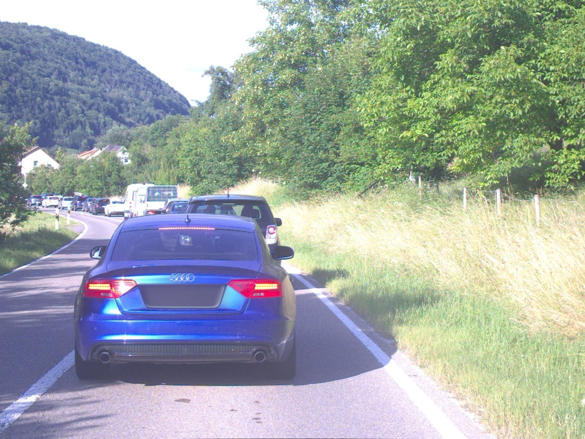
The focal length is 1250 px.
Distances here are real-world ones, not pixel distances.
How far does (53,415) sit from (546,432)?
11.1 feet

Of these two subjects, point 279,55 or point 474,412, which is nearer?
point 474,412

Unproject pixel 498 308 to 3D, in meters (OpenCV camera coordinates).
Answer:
(2.51, 1.07, 15.27)

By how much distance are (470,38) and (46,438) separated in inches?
915

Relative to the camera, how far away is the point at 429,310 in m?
15.4

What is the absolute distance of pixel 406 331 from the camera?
14015 mm

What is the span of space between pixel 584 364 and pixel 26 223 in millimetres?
31357

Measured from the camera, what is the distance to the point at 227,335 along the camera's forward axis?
9.37m

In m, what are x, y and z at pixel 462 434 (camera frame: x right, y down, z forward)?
(1.12, 1.40, 8.26)

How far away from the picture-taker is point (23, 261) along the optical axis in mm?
28208

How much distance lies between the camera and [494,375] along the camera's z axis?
33.4 feet

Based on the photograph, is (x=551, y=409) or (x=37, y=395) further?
(x=37, y=395)

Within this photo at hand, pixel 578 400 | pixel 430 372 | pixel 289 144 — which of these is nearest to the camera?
pixel 578 400

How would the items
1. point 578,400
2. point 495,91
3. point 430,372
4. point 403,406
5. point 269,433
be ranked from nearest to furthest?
point 269,433
point 578,400
point 403,406
point 430,372
point 495,91

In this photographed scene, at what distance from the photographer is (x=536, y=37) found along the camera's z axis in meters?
29.8

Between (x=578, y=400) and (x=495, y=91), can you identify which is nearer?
(x=578, y=400)

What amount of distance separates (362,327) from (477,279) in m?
4.02

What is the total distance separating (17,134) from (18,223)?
12.8 feet

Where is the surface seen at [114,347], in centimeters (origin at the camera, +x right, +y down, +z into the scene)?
(-133, 95, 936)

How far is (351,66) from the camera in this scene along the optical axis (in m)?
58.0

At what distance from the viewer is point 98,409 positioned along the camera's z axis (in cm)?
905

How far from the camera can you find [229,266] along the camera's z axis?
957 cm

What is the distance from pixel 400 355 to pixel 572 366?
7.35 ft
